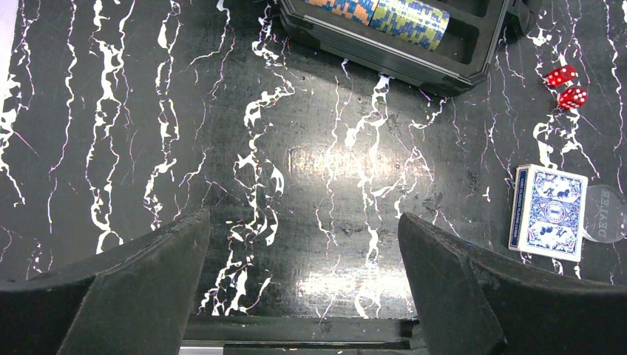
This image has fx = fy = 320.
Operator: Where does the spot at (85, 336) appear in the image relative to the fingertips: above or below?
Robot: The spot at (85, 336) appears below the fingertips in the image.
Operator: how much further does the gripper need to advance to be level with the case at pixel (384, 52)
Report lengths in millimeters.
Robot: Estimated 203 mm.
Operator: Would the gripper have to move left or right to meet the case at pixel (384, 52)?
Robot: From what I can see, right.
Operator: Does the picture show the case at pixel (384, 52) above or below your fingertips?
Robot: In the picture, the case at pixel (384, 52) is above the fingertips.
